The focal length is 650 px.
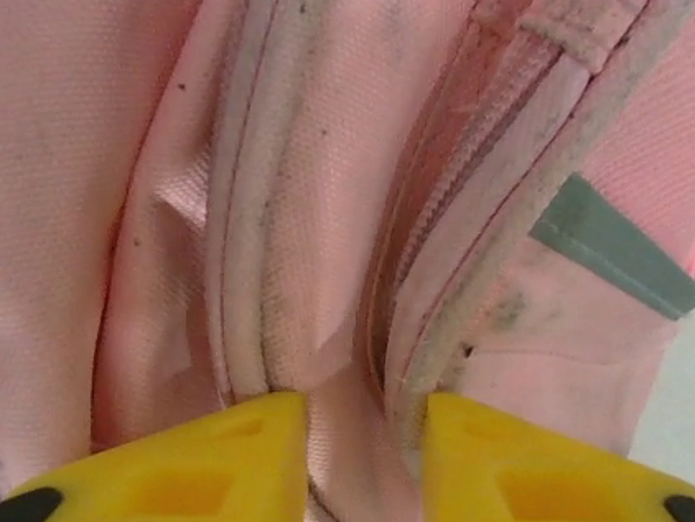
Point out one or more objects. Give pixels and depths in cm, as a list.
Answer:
- pink bag (45, 79): 7.4 cm

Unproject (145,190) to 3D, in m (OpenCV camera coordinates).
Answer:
(-0.026, -0.009, 0.084)

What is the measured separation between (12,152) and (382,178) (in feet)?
0.15

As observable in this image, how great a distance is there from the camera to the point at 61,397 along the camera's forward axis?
9.0 cm

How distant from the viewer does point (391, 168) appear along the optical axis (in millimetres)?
86

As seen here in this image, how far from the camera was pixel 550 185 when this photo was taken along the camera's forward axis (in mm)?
81

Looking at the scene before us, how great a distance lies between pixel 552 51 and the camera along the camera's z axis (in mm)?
78

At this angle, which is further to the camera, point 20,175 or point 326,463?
point 326,463

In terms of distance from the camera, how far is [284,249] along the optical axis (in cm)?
8.2

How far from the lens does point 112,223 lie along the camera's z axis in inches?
3.42

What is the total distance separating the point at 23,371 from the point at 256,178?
41 mm

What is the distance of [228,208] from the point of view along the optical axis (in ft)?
0.26

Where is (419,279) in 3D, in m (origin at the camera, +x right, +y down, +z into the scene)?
(0.010, 0.002, 0.087)

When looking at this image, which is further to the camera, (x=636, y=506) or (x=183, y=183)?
(x=183, y=183)

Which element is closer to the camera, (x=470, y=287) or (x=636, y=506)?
(x=636, y=506)

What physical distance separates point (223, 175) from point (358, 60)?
0.02m

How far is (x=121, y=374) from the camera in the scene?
94mm
